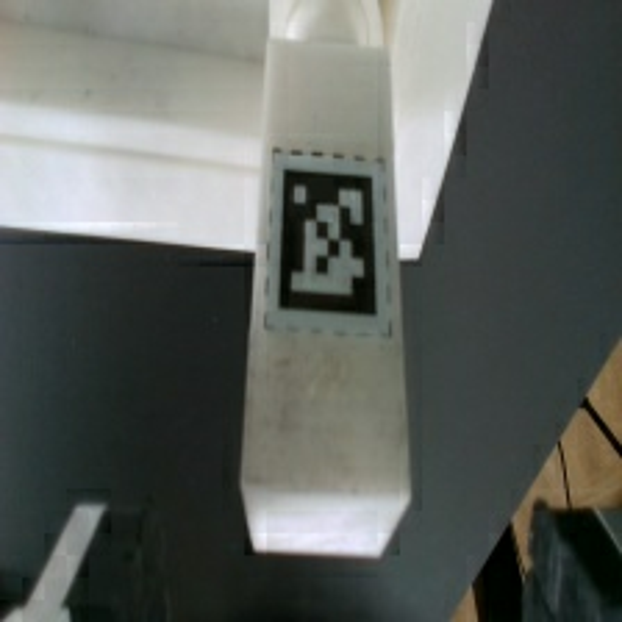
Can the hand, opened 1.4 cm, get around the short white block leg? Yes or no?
no
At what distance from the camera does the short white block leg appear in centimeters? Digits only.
7.9
